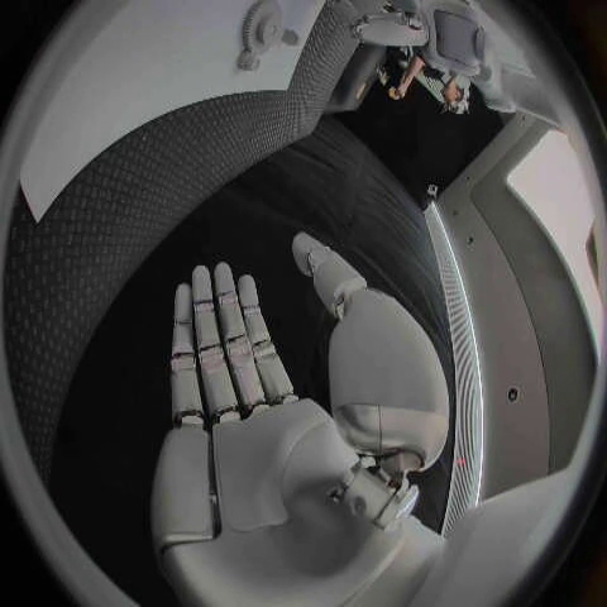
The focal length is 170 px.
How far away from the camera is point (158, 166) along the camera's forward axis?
0.404 ft

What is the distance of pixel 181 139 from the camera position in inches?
5.12

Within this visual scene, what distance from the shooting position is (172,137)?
11.7cm

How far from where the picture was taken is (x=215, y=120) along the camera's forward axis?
0.512ft
